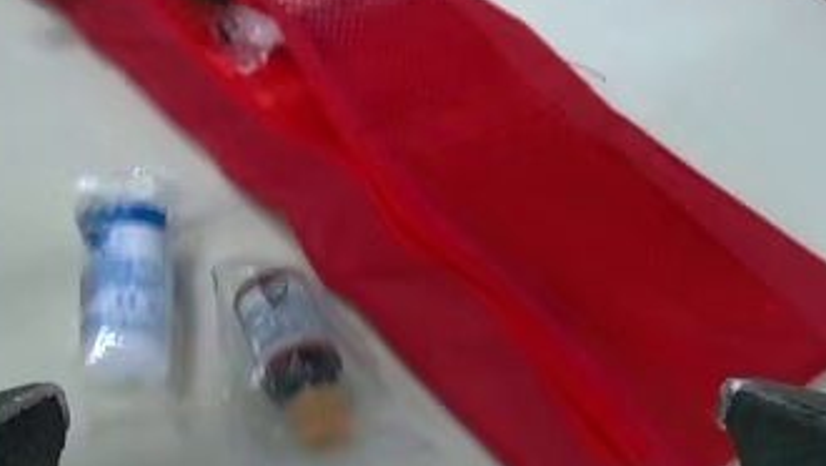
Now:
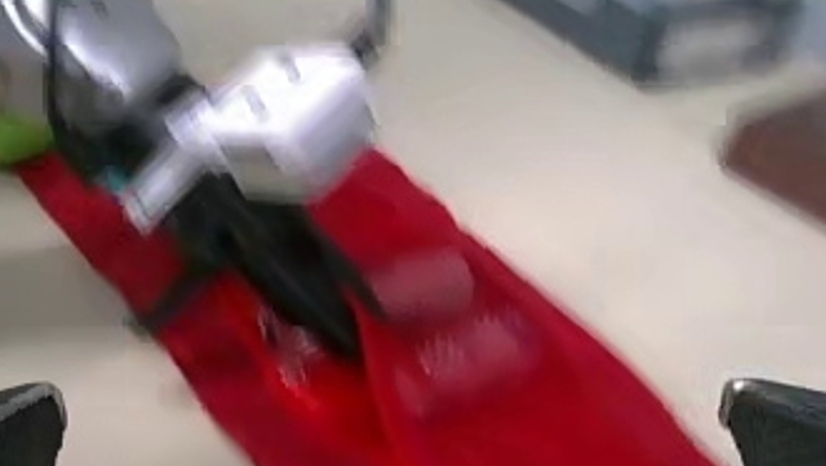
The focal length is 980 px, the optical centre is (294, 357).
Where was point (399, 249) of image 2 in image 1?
out of view
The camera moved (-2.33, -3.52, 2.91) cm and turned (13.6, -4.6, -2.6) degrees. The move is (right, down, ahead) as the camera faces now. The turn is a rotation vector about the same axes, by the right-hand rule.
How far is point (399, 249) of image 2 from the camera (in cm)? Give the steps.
In image 1: out of view, so can't triangulate
Depth by eye ≈ 47.9 cm
